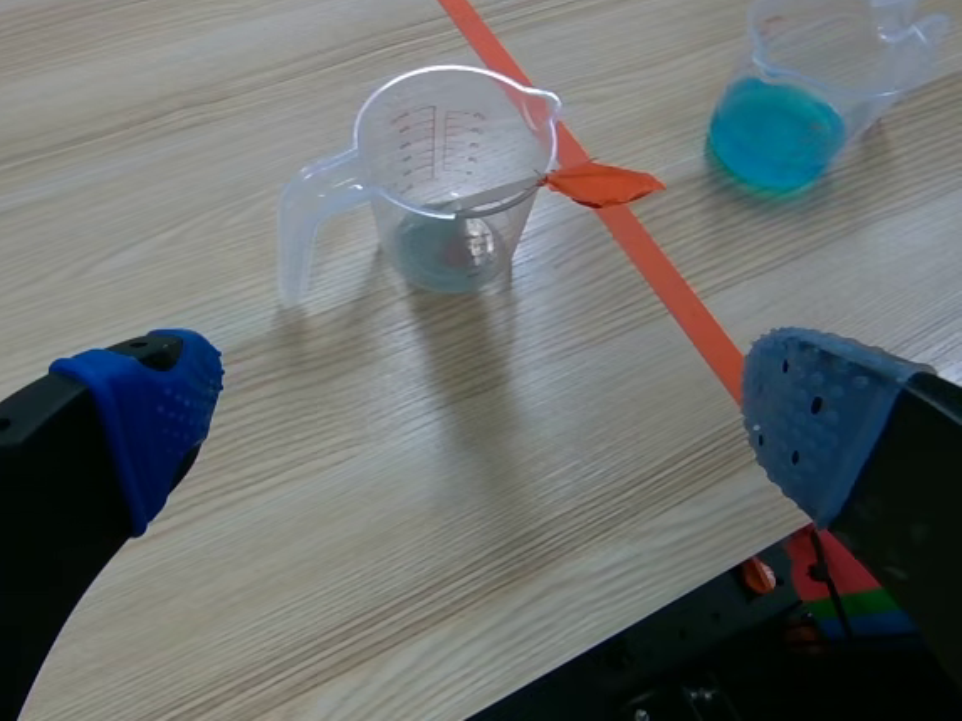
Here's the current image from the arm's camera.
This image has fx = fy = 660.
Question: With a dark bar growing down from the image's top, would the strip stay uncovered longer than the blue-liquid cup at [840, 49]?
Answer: yes

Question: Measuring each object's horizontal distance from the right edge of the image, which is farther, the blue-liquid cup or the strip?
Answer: the strip

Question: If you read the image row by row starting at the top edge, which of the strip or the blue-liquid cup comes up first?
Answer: the blue-liquid cup

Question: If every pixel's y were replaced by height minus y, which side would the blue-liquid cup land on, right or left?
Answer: right

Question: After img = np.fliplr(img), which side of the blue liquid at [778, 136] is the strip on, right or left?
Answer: right

